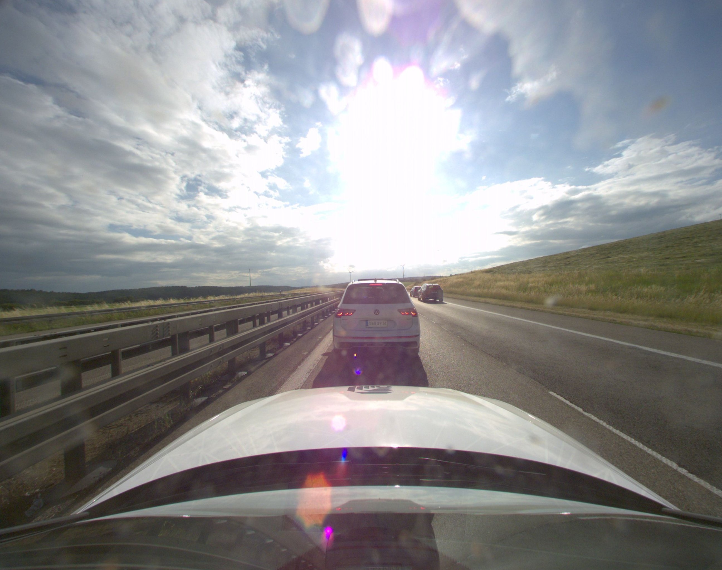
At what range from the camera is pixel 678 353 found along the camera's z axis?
18.9ft

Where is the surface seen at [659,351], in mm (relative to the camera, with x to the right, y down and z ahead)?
(6417, 1476, 5903)

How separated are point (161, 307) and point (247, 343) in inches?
830

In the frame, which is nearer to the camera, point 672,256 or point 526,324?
point 526,324

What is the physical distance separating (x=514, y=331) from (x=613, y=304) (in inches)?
394

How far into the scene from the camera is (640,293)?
55.8ft

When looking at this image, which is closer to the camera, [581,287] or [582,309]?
[582,309]

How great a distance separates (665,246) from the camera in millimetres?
40081

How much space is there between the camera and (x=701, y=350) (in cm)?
601

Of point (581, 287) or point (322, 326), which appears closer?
point (322, 326)

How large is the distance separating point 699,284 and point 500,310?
12.4m

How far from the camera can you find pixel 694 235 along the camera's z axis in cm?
4484

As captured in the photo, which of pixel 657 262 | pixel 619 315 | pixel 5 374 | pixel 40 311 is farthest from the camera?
pixel 657 262

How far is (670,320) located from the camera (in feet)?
35.4

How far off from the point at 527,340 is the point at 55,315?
70.1 ft

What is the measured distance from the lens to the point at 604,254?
166 ft

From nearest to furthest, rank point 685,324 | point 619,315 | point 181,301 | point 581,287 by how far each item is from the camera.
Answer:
point 685,324
point 619,315
point 581,287
point 181,301

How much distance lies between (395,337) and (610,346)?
5.47 meters

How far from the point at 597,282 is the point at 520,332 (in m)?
24.2

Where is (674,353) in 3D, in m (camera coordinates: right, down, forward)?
(6.63, 1.49, 5.81)

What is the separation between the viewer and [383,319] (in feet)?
17.2

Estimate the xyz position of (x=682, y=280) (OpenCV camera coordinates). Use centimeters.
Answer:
(2024, -16, 1729)

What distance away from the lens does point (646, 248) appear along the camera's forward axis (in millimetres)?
45219
